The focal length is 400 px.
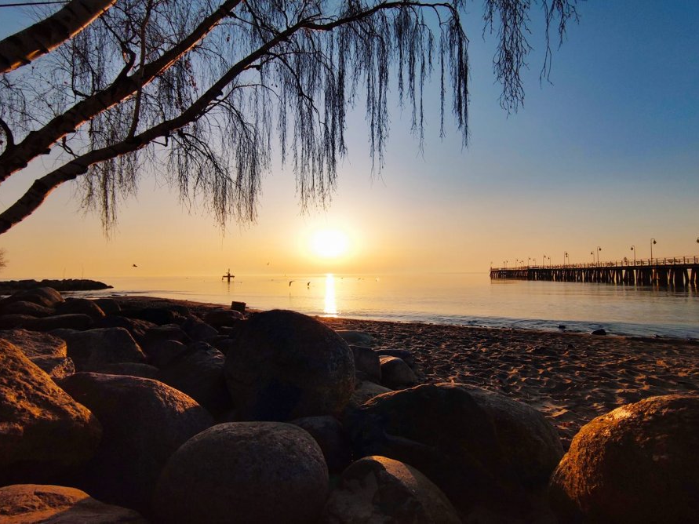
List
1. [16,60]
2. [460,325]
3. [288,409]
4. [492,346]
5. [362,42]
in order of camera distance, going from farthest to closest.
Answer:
[460,325]
[492,346]
[362,42]
[288,409]
[16,60]

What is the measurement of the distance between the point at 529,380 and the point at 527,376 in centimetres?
32

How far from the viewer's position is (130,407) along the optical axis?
8.33 feet

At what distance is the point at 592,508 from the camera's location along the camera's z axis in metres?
2.02

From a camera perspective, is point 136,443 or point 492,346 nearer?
point 136,443

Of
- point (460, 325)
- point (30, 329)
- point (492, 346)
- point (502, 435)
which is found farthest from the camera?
point (460, 325)

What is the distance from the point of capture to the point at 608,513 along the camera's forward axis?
1959mm

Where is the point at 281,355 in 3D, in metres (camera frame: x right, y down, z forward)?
(-0.57, 0.78, 3.32)

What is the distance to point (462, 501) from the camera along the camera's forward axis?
2.56 meters

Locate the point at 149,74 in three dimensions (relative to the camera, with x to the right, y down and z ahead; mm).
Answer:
(-1806, -1695, 3590)

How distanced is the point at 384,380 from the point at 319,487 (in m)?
3.75

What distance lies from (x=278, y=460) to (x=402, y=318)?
2137 centimetres

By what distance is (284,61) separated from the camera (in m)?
4.41

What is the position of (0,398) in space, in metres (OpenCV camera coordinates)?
(-1.82, 0.71, 2.08)

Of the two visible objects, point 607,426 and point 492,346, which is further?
point 492,346

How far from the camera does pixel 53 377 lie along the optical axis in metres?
3.03

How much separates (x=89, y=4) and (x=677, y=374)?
33.6 feet

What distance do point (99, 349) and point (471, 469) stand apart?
3945mm

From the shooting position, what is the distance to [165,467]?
2.11 meters

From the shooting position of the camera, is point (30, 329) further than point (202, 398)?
Yes

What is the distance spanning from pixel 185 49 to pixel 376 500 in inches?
156

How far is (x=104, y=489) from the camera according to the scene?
2285mm

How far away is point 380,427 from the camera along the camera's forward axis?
283cm
